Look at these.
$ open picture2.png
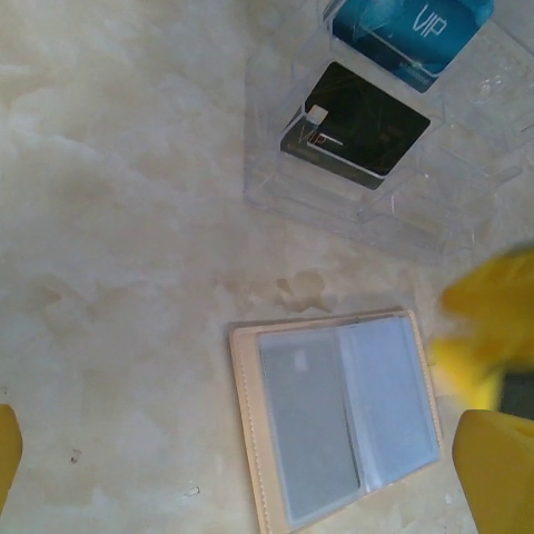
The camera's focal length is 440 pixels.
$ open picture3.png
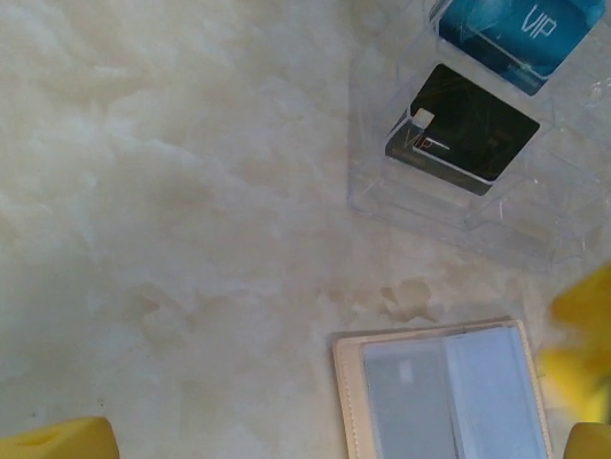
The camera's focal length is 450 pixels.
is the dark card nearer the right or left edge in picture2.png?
Right.

